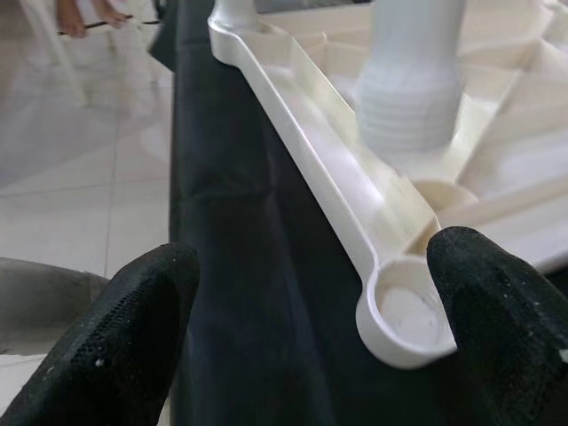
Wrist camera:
Is the point at 378,316 more distant from the camera than 9 centimeters?
yes
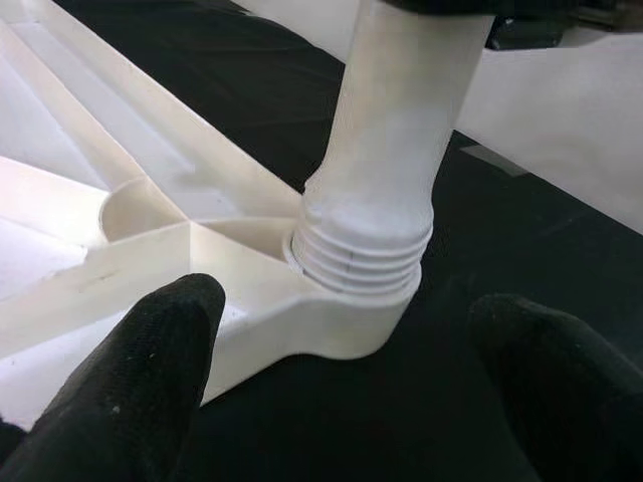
Is the point at 193,343 more distant from the camera than 10 centimeters?
no
